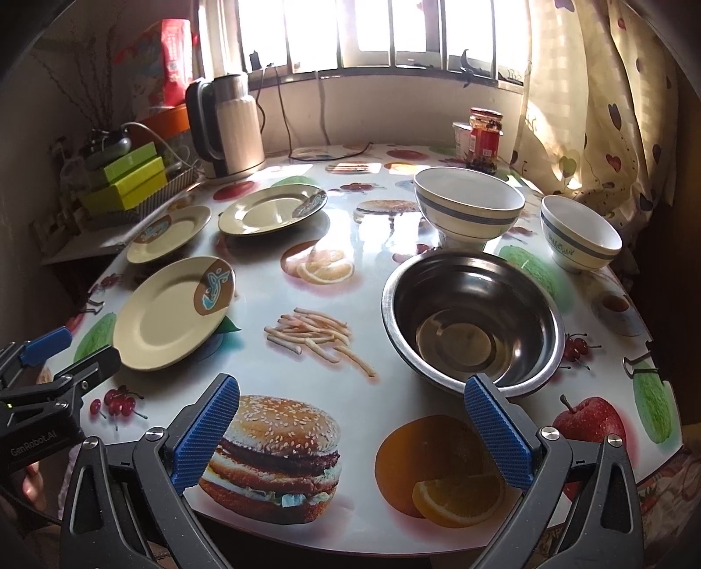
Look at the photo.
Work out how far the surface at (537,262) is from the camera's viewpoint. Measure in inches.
approximately 9.8 inches

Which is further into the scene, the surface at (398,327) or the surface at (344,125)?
the surface at (344,125)

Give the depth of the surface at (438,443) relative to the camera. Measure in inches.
approximately 5.4 inches

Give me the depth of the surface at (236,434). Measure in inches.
approximately 5.7 inches

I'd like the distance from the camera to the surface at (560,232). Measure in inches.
approximately 8.0 inches

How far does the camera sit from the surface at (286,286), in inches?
approximately 9.6 inches

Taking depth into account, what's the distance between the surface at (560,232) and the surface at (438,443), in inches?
approximately 9.0 inches

